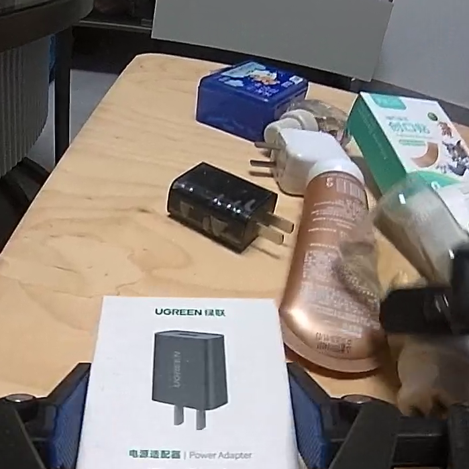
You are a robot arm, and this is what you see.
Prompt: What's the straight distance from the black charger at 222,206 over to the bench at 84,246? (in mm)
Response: 63 mm

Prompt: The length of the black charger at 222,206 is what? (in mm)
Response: 55 mm

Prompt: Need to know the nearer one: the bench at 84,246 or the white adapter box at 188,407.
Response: the white adapter box

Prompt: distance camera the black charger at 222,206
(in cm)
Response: 22.2 cm

